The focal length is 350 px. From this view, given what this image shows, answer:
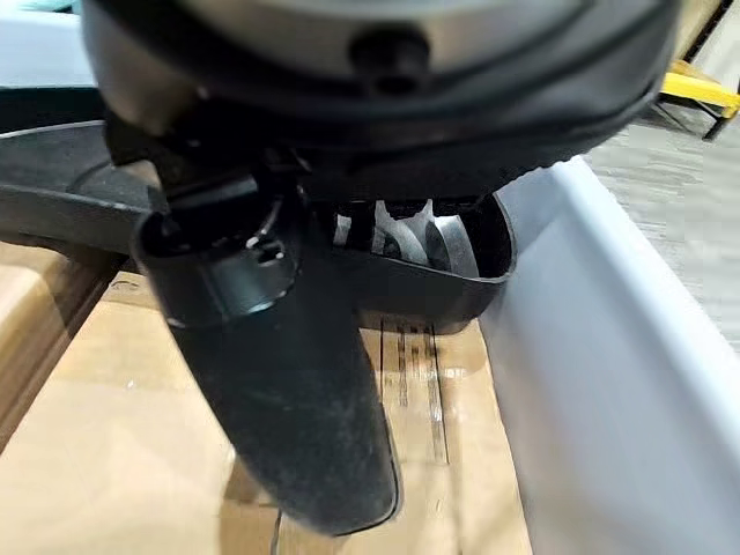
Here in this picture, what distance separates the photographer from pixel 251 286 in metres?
0.054

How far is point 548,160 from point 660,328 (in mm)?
58

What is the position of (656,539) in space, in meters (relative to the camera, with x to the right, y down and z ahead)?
(0.069, 0.061, 0.084)

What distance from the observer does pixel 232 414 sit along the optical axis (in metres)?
0.064

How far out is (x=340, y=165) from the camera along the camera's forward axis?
0.062 m

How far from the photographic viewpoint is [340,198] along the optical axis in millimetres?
73

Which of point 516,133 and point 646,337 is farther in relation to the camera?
point 646,337

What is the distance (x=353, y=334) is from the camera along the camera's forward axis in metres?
0.069

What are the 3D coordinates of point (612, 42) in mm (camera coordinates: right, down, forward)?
(35, -36, 51)

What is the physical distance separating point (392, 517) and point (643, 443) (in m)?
0.079

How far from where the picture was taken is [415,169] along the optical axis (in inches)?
2.59

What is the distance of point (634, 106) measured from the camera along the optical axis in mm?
65

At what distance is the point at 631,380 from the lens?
9.7cm

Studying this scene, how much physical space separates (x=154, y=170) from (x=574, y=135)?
74mm

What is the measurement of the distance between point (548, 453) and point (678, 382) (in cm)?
5.4

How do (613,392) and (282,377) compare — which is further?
(613,392)

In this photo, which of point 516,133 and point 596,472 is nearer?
point 516,133

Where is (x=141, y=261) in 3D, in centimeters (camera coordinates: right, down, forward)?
(-3.5, -0.4, 5.4)

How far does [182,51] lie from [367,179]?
34mm

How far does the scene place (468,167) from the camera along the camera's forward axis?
0.225ft

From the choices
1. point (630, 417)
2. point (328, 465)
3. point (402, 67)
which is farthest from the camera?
point (630, 417)

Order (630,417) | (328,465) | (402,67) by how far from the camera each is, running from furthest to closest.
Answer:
(630,417) > (328,465) > (402,67)
